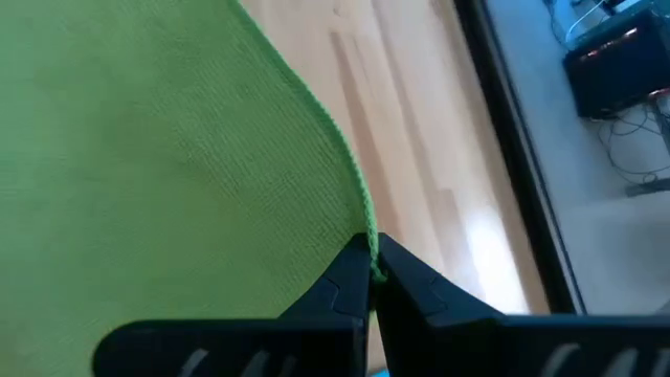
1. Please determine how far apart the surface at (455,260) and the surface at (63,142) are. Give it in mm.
219
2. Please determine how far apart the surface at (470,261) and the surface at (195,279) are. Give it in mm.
176
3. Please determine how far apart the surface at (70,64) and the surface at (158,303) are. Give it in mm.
107
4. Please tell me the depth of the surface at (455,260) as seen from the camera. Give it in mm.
225
